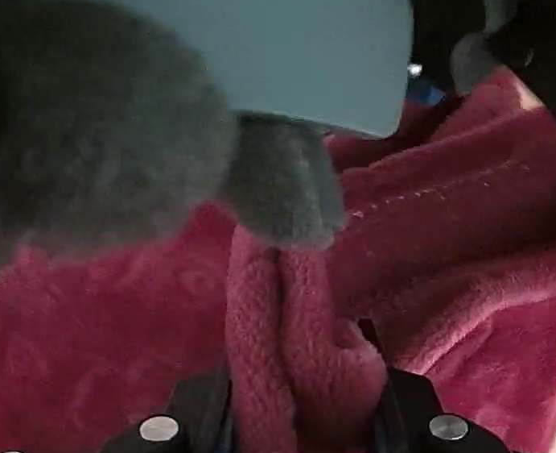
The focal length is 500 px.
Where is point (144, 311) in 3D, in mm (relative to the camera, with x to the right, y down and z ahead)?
(-59, 37, 210)

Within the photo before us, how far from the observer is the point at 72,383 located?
0.632 ft

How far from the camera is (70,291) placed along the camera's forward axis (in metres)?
0.211

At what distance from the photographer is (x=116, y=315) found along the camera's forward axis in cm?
20.8

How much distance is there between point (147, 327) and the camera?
0.207m

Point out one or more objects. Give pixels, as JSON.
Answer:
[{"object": "pants", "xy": [465, 264]}]

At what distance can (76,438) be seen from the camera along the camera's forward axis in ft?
0.598

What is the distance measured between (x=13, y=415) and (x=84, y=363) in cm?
4.4

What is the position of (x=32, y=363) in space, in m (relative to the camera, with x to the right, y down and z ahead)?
(-0.109, 0.061, 0.194)

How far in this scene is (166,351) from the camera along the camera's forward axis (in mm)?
203

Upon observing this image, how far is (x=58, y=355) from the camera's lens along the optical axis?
0.648 ft

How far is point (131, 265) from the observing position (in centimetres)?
21.6
